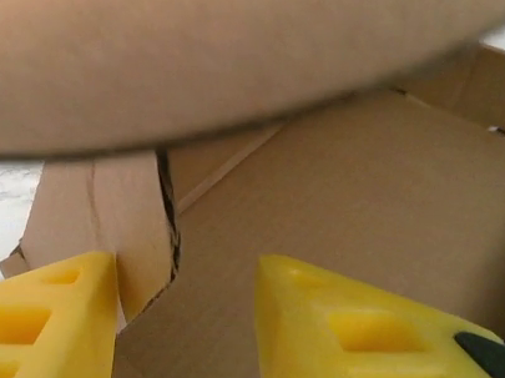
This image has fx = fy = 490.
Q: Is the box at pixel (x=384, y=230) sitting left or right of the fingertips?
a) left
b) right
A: b
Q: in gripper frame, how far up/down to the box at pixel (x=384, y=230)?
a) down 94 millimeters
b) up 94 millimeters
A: a
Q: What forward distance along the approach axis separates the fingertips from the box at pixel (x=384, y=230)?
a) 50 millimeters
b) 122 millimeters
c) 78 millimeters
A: b
